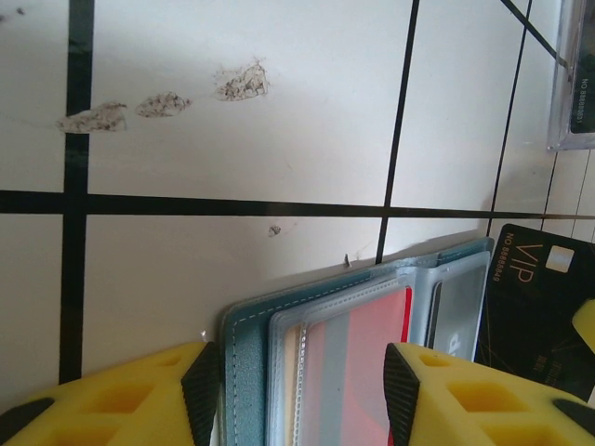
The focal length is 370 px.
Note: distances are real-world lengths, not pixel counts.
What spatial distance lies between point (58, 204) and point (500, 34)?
0.635 ft

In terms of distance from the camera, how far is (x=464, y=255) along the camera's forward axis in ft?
0.563

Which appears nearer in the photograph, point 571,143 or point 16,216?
point 16,216

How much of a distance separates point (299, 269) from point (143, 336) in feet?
0.154

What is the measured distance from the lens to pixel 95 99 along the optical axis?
68 mm

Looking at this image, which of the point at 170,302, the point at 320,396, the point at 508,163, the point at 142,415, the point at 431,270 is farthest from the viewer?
the point at 508,163

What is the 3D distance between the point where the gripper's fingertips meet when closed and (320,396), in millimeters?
28

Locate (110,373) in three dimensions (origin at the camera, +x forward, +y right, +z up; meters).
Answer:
(0.073, -0.037, -0.030)

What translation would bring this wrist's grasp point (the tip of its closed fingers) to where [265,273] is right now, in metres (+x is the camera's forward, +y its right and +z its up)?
(0.008, -0.010, 0.021)

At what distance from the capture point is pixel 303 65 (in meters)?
0.098

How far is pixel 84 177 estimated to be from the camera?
0.225ft

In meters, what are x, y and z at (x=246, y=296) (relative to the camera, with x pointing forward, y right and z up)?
(0.099, -0.013, -0.019)

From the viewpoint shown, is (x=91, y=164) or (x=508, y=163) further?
(x=508, y=163)

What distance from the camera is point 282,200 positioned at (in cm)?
10.1

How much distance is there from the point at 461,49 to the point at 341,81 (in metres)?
0.075

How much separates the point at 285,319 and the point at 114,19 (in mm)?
77

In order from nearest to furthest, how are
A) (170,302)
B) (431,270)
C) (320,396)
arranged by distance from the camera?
(170,302) → (320,396) → (431,270)

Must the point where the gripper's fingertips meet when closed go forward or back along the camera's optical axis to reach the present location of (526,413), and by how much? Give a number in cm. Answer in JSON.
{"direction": "back", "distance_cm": 3.5}

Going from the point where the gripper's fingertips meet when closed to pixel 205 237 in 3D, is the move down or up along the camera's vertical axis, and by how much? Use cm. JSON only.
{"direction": "up", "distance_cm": 3.1}

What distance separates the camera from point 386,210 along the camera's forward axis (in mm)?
135

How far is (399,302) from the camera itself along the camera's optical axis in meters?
0.130

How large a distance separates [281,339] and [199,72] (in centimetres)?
6.9

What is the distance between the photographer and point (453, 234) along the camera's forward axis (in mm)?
174

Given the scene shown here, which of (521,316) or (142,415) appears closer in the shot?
(142,415)

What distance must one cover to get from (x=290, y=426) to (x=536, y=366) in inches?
5.42

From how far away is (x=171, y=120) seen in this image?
78mm

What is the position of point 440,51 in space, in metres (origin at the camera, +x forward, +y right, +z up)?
(0.140, 0.055, 0.067)
